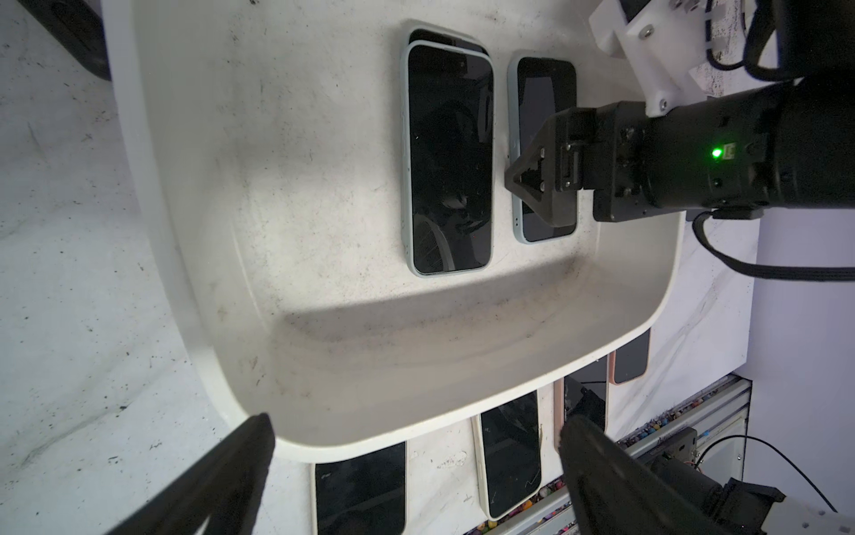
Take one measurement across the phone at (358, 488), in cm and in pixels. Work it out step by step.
Real size: about 7.8 cm
Edges: (311, 488), (405, 488)
Size in the image = 405 - 311 = 94 px
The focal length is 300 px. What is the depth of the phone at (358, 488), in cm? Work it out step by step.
Depth = focal length * real size / size in the image = 300 * 7.8 / 94 = 24.9 cm
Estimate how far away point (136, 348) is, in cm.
17.3
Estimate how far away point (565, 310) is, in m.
0.287
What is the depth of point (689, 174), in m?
0.169
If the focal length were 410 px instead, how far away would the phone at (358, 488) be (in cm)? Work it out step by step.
Depth = focal length * real size / size in the image = 410 * 7.8 / 94 = 34.0 cm
